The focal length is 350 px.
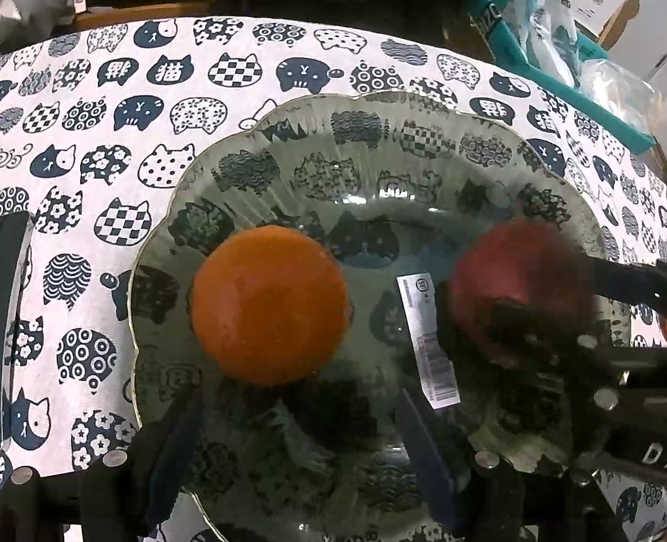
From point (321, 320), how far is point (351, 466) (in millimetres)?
79

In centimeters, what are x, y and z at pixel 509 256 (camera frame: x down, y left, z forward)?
(-0.7, -7.2, 12.9)

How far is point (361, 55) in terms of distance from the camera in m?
0.233

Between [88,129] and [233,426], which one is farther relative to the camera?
[88,129]

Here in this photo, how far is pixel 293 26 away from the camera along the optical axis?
23.1cm

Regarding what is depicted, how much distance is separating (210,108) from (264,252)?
15.2 centimetres

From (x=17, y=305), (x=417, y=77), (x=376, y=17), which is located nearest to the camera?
(x=17, y=305)

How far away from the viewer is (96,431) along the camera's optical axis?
13.1 centimetres

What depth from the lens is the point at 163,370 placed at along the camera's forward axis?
0.409ft

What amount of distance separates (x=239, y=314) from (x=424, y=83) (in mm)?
232

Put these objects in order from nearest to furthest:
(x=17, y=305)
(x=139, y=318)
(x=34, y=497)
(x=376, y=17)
(x=34, y=497), (x=139, y=318), (x=17, y=305), (x=376, y=17)

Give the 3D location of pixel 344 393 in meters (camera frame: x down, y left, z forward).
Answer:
(0.059, -0.006, 0.162)

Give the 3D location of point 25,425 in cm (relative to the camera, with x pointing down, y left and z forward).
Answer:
(8.2, 16.8, 11.9)

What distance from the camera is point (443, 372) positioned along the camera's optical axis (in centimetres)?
17.1

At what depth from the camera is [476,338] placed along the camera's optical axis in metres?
0.137

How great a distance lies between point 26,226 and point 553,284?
0.956ft

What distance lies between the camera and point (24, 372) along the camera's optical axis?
5.24 inches

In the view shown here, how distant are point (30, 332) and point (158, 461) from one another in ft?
0.529

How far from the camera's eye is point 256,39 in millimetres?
222

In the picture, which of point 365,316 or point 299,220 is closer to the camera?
point 365,316

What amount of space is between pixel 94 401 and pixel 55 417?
27 millimetres

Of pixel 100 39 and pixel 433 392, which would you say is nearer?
pixel 433 392

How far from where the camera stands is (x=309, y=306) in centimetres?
12.6
